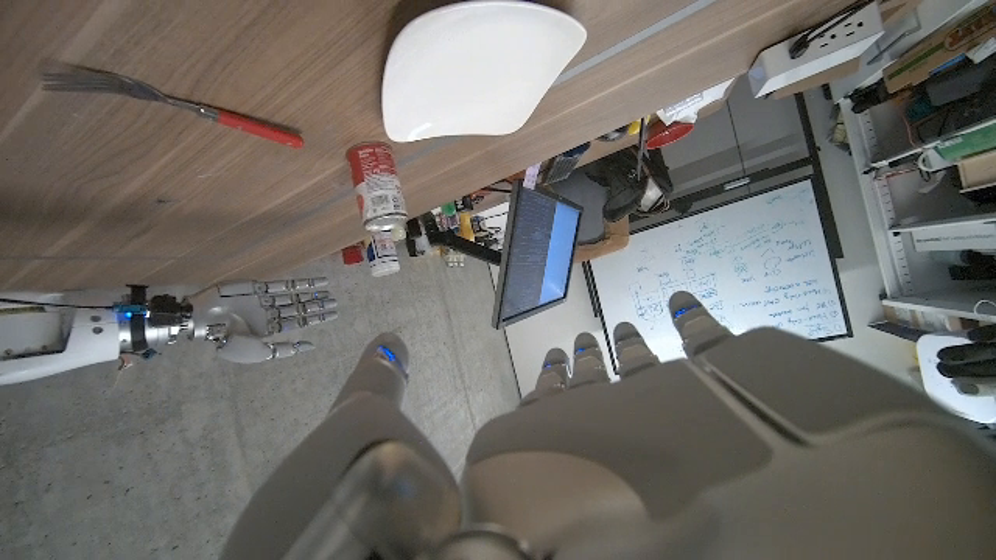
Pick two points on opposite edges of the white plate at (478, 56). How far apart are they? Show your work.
True size ≈ 20.7 cm
Edges: (384, 74), (567, 62)
Apparent size = √((567 − 384)² + (74 − 62)²) = 183 px
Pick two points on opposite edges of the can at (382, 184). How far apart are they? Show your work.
True size ≈ 6.0 cm
Edges: (356, 191), (398, 180)
Apparent size = √((398 − 356)² + (191 − 180)²) = 43 px
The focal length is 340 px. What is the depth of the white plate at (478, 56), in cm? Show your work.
Depth = focal length × true size / apparent size = 340 × 20.7 / 183 = 38.5 cm
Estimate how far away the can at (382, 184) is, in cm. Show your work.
Depth = focal length × true size / apparent size = 340 × 6.0 / 43 = 47.4 cm
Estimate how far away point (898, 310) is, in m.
1.805
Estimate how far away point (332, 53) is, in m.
0.325
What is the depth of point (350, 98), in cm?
39.1
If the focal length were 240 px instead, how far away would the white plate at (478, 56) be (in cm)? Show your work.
Depth = focal length × true size / apparent size = 240 × 20.7 / 183 = 27.1 cm
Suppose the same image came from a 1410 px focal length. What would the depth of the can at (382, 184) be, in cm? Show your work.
Depth = focal length × true size / apparent size = 1410 × 6.0 / 43 = 196.7 cm
